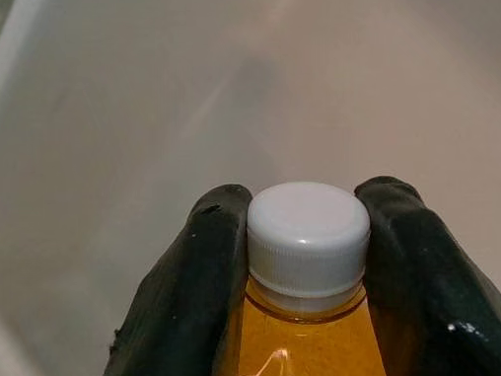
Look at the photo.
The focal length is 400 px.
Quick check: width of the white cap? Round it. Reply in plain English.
For the white cap, the width is 2 centimetres.
